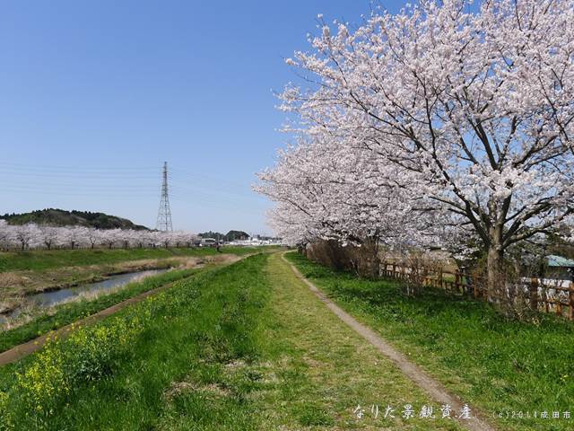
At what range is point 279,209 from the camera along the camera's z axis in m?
41.0

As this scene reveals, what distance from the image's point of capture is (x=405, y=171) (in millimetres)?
12398

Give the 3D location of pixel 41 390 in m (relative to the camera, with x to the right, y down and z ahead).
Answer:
(-3.70, 2.63, 5.88)

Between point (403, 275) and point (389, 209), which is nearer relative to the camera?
point (389, 209)

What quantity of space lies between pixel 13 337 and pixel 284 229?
32.8m

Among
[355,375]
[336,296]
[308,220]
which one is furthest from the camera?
[308,220]

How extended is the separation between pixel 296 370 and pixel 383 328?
12.9 ft

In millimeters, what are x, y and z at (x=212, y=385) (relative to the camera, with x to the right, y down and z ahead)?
(-1159, 2633, 6035)

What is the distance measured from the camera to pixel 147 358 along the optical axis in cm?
726

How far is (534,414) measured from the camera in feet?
16.0

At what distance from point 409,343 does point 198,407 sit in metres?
5.04

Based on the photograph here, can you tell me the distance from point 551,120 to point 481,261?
7.93 metres

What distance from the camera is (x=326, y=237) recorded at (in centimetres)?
2183

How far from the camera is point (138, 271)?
52316mm

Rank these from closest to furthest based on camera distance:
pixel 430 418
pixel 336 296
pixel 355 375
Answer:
pixel 430 418, pixel 355 375, pixel 336 296

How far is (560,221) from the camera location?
10678mm

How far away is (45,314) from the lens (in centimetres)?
1858

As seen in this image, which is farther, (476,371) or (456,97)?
(456,97)

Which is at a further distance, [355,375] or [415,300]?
[415,300]

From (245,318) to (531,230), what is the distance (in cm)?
847

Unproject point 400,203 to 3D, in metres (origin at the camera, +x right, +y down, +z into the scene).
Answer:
(3.67, -0.39, 12.59)

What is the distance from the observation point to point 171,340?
8219mm

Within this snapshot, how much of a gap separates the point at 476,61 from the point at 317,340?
8.88 meters
